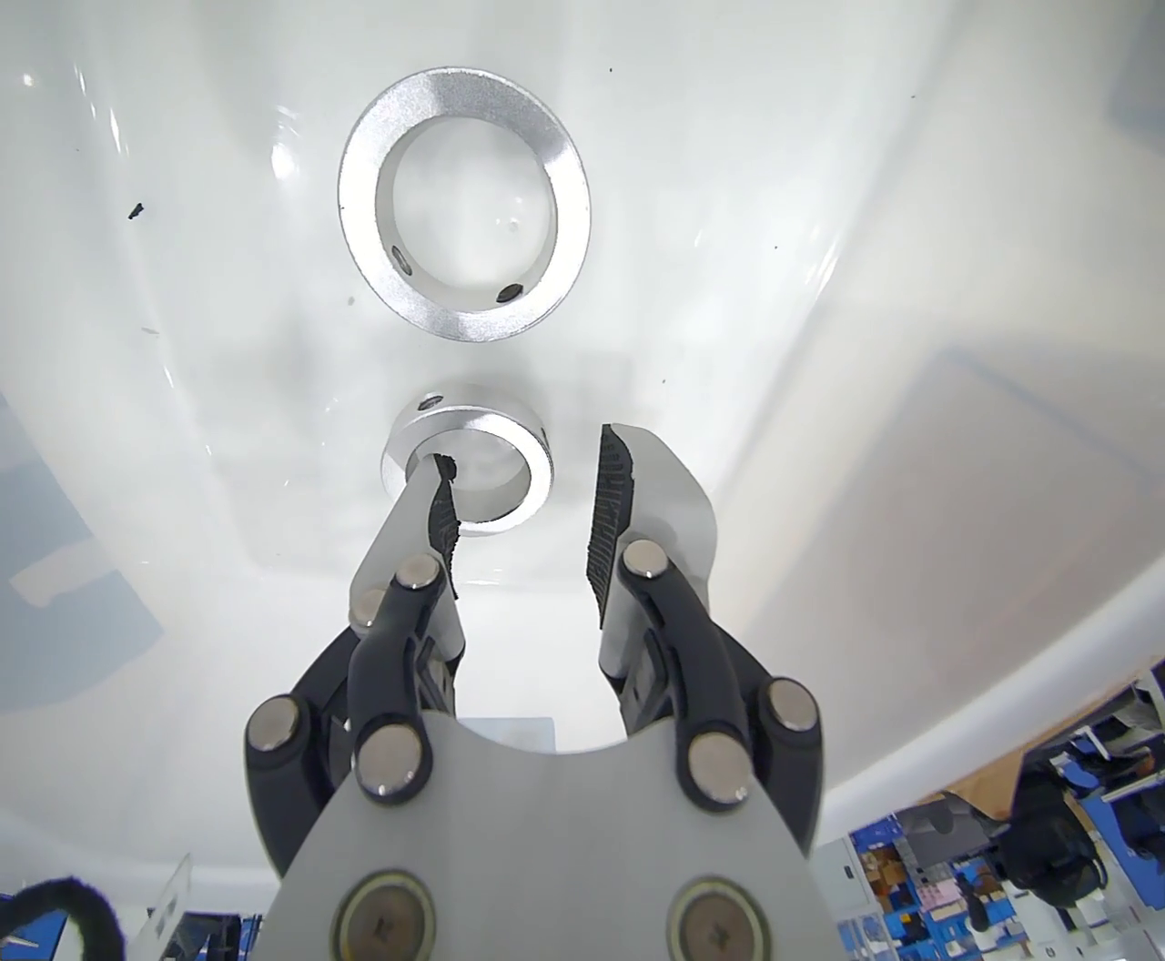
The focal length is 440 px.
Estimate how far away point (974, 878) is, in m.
2.996
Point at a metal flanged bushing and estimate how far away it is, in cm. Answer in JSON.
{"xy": [422, 98], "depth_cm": 7.5}
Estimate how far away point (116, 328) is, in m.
0.106
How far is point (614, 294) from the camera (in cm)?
11.4
